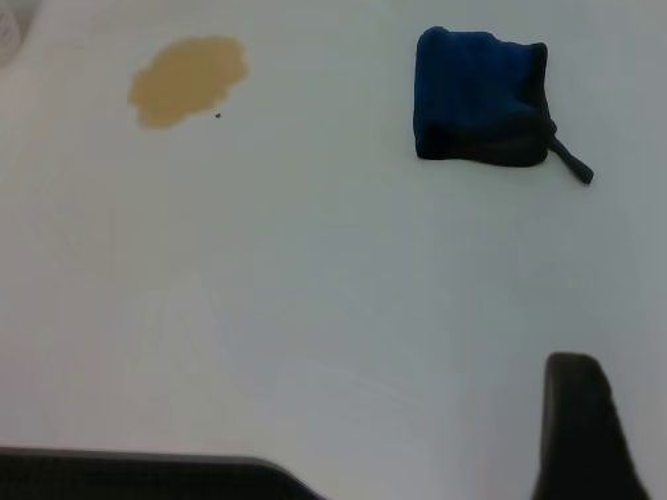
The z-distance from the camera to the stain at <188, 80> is 62 centimetres.
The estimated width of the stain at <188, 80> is 9 centimetres.
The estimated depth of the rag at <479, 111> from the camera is 57 centimetres.
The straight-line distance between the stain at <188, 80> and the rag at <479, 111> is 23 centimetres.
